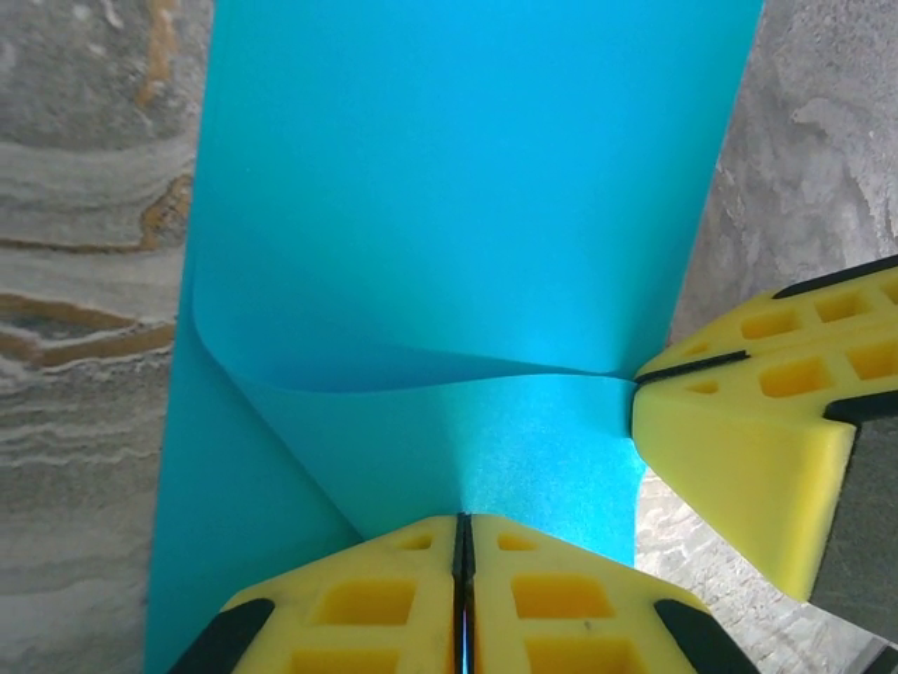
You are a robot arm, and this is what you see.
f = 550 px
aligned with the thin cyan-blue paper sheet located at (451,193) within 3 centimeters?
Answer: no
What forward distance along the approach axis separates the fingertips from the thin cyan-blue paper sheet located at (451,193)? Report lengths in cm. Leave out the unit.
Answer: 1.2
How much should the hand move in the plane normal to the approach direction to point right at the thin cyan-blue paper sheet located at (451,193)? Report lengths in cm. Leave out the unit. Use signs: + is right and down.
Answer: (-0.2, -5.6)
